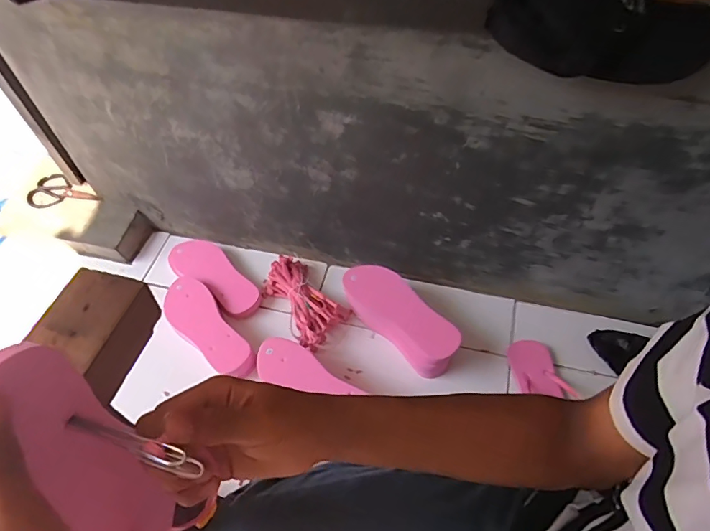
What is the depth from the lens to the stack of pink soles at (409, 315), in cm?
88.6
